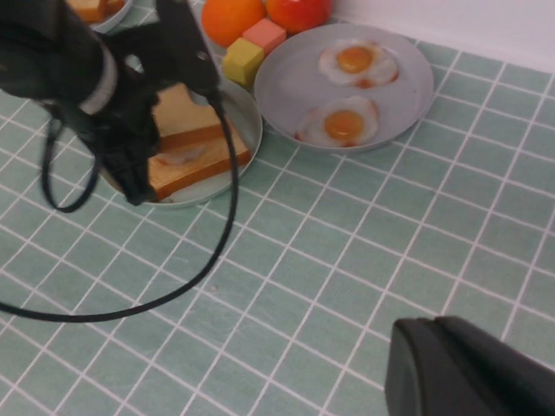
Query: To push the egg at (339, 124) closer to the yellow block at (245, 55), which way in the camera image should the gripper shove it, right or left?
1. right
2. left
Result: 2.
Query: Which edge should a side-to-side scan start from, left or right, if the orange at (229, 25) is meant to come ahead of the egg at (339, 124)?
1. right
2. left
Result: 2.
